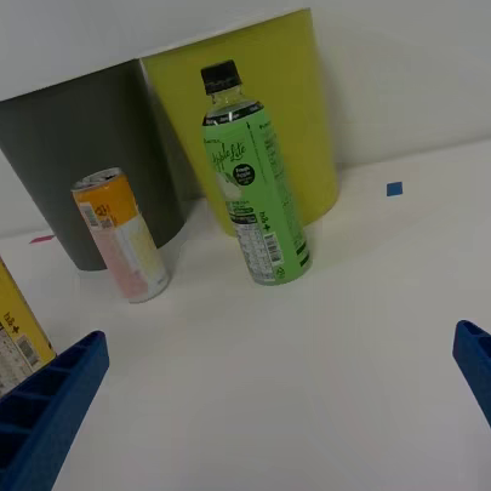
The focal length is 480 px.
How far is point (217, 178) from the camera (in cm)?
42.5
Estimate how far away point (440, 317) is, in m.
0.353
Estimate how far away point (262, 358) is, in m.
0.366
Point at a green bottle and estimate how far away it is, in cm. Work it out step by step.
Position in the image: (244, 150)
Endpoints: (214, 65), (286, 282)
Size in pixels = sqrt((286 - 214)**2 + (282 - 65)**2) = 229 px
Real size ~ 20.6 cm
Depth = focal length * real size / size in pixels = 480 * 20.6 / 229 = 43.2 cm
